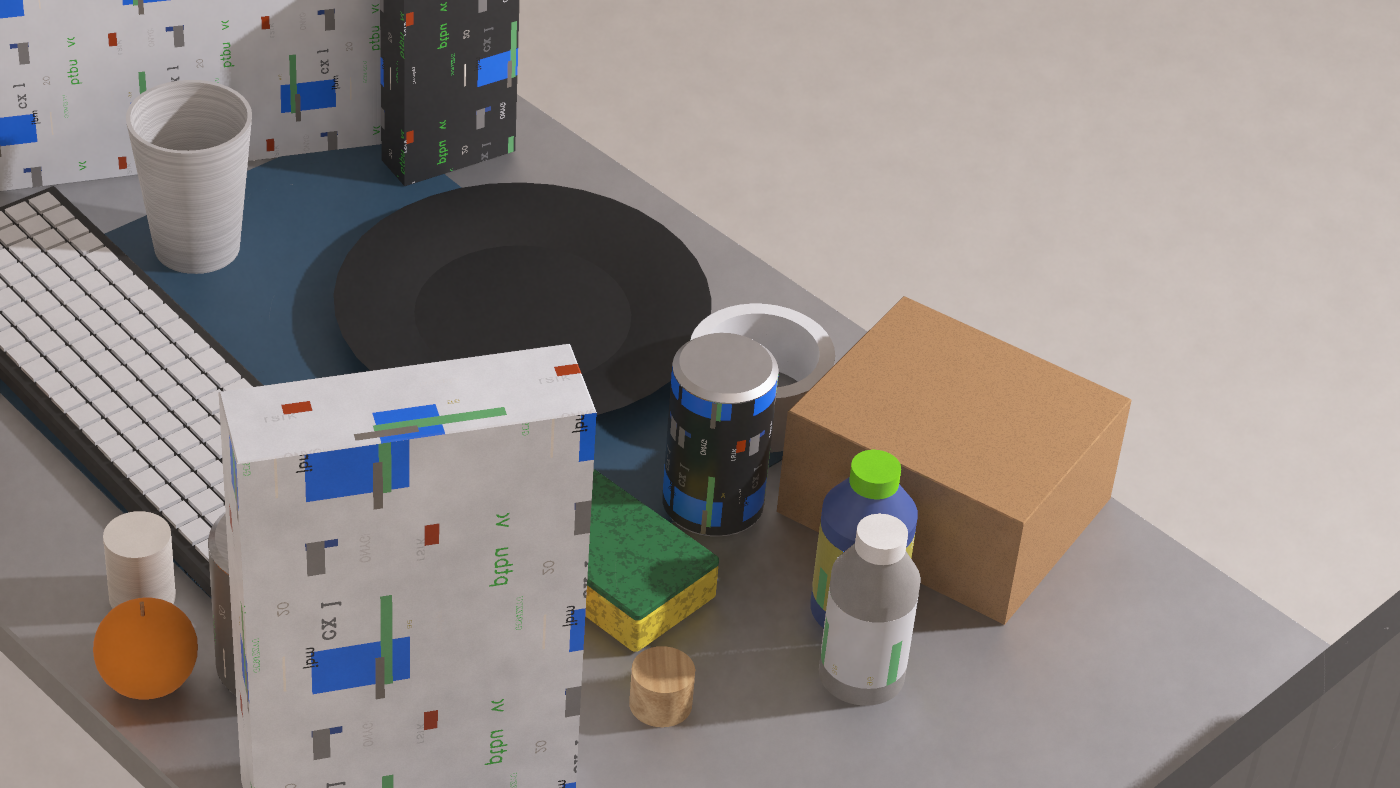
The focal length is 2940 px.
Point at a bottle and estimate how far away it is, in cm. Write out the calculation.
Location: (870, 614)
Edge pixels: (827, 603), (914, 615)
Apparent span = sqrt((914 - 827)^2 + (615 - 603)^2) = 88 px
Actual span ≈ 5.1 cm
Distance from the camera = focal length * actual span / apparent span = 2940 * 5.1 / 88 = 170.4 cm
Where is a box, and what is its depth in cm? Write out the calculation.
Location: (962, 450)
Edge pixels: (814, 386), (1089, 522)
Apparent span = sqrt((1089 - 814)^2 + (522 - 386)^2) = 307 px
Actual span ≈ 20.1 cm
Distance from the camera = focal length * actual span / apparent span = 2940 * 20.1 / 307 = 192.5 cm
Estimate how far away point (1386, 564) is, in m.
3.054
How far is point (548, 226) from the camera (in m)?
2.095
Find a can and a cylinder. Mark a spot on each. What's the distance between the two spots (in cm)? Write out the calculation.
Can: pixel (719, 434), depth ≈ 181.7 cm
Cylinder: pixel (662, 686), depth ≈ 174.0 cm
Gap across the image ≈ 15.2 cm
Depth gap = 181.7 - 174.0 = 7.7 cm
Straight-line distance = sqrt(gap across the image^2 + depth gap^2) = sqrt(15.2^2 + 7.7^2) = 17.0 cm
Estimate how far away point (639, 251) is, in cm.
207.6
